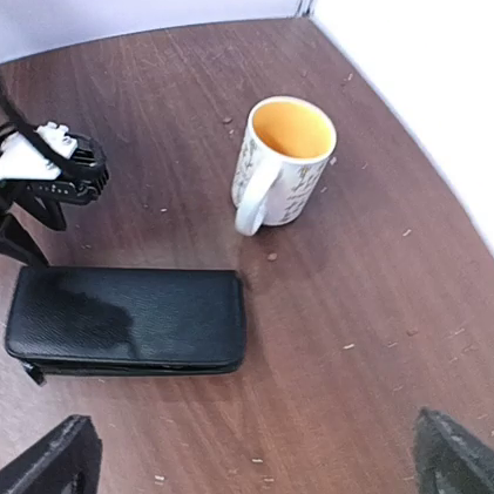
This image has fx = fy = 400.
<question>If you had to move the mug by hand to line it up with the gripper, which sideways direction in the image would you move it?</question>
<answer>left</answer>
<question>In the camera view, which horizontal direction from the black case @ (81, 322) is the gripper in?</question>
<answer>right</answer>
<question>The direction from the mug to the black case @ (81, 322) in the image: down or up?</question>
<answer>down</answer>
